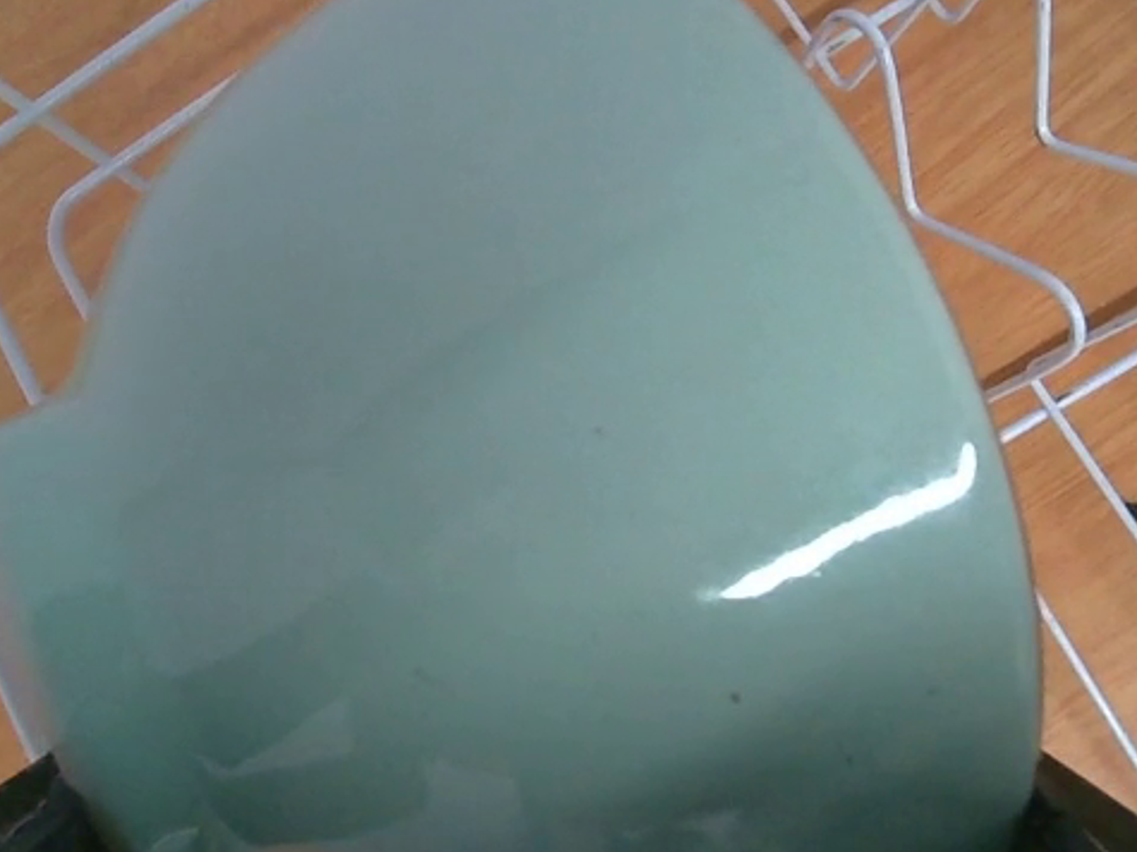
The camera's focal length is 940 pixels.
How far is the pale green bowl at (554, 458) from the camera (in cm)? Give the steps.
Actual size: about 7.1 cm
Opposite edges: (28, 669), (951, 322)
Size in the image = sqrt((951 - 28)^2 + (669 - 322)^2) = 986 px
Distance = focal length * actual size / size in the image = 940 * 7.1 / 986 = 6.8 cm
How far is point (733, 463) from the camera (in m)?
0.062
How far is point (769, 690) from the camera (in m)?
0.063
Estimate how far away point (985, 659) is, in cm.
6.5
